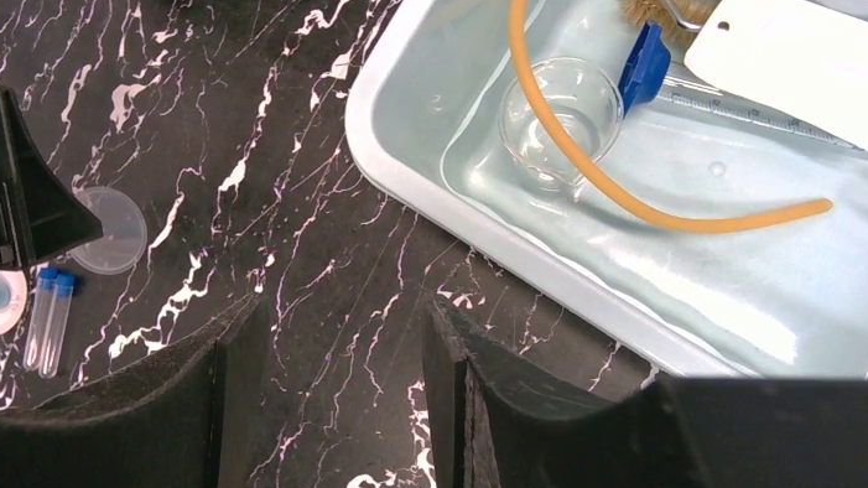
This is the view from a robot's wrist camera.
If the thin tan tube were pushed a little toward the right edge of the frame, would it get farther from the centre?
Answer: yes
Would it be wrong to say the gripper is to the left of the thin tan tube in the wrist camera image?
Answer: no
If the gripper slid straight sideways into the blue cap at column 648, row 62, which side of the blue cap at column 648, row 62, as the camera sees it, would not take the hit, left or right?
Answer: right
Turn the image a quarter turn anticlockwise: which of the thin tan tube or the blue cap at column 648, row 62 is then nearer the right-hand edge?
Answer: the thin tan tube
